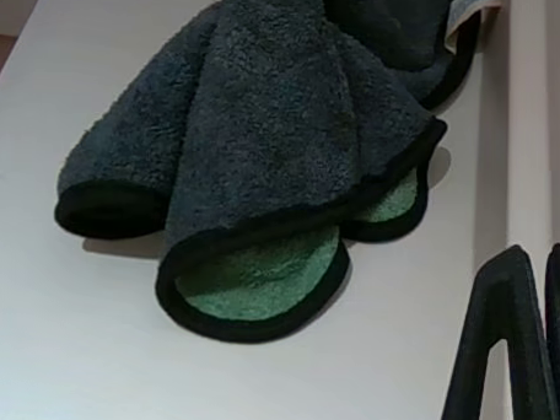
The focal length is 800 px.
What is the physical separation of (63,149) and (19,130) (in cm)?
2.4

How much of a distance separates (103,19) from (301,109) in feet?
0.59

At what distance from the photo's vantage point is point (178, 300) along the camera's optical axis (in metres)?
0.33

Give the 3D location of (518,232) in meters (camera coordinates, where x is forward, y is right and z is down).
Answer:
(0.271, 0.083, 0.007)

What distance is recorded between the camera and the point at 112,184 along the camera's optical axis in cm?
31.2

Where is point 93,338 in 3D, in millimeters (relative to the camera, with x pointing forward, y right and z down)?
(331, -70, 51)

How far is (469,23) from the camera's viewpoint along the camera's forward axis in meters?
0.40

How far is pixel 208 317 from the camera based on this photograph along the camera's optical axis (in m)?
0.33

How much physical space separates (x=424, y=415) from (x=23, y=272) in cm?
17.3

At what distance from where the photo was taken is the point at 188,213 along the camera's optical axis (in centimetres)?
31.4

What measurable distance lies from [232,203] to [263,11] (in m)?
0.07

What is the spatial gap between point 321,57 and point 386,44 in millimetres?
57

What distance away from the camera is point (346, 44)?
336 millimetres

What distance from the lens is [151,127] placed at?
0.32 m

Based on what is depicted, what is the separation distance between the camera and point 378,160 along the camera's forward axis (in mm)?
340

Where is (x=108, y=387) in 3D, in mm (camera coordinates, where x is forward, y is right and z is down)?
(315, -62, 67)

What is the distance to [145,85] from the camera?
318 mm

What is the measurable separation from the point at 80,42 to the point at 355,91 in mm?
171
